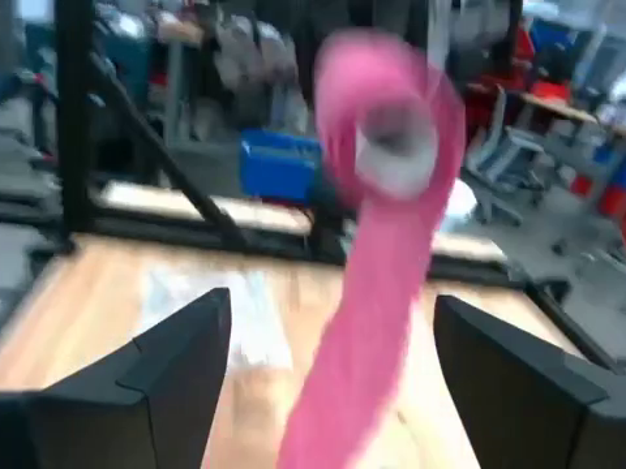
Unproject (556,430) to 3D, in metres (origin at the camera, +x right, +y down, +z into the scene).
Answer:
(0.037, 0.030, 0.066)

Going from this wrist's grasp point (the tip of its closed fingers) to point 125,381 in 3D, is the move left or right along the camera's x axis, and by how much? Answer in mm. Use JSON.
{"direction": "left", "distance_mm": 33}

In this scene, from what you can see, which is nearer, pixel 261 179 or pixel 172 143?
pixel 261 179

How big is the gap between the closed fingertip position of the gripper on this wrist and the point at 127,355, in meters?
0.055

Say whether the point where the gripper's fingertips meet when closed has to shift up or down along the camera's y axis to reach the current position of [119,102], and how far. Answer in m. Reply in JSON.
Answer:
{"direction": "up", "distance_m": 0.179}

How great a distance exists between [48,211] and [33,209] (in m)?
0.027

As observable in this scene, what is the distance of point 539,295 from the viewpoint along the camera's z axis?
713mm

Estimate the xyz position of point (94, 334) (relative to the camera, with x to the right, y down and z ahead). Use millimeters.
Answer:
(-230, 105, 432)

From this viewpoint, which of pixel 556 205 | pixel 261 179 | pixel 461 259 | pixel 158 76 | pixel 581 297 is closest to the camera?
pixel 461 259

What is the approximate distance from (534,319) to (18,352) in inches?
26.76

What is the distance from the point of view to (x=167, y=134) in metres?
2.284

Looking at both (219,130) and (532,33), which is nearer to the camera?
(219,130)

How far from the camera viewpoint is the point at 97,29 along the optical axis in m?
0.469

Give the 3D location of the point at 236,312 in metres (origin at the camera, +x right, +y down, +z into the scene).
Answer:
(-0.092, 0.093, 0.502)

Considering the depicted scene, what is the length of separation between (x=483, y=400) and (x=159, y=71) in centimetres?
244.6

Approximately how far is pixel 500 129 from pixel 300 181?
2174mm

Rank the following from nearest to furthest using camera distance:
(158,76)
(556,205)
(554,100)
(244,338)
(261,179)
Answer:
(244,338)
(261,179)
(158,76)
(554,100)
(556,205)

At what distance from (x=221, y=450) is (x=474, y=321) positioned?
13.13 inches

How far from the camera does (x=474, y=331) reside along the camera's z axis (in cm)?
8.7

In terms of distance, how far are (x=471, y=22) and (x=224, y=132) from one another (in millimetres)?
2577

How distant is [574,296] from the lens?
2.646 m

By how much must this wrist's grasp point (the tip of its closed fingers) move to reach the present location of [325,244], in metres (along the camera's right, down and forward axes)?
(0.012, -0.004, 0.534)

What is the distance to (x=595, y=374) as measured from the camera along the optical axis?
6.8 cm

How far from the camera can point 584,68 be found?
3.844 m

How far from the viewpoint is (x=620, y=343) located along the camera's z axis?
90.23 inches

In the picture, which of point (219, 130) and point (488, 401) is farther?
point (219, 130)

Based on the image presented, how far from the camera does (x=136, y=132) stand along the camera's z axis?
0.520 metres
